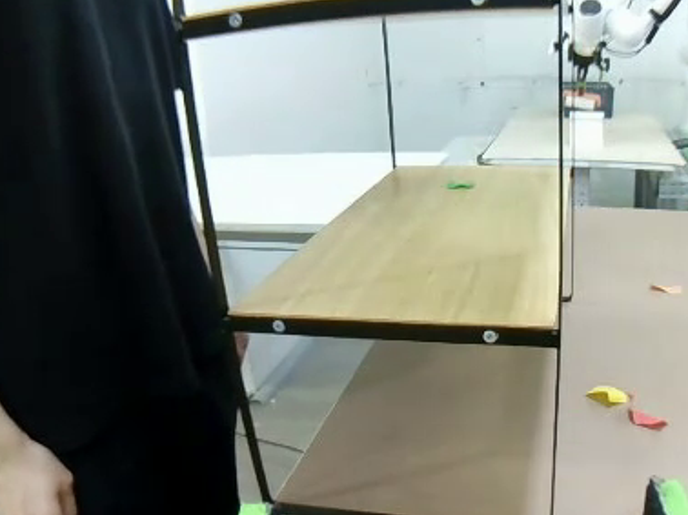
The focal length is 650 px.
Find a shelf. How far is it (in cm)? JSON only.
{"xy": [430, 242], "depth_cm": 48.0}
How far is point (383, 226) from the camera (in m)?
0.521
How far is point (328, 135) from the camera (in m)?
2.839
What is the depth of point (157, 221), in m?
0.625
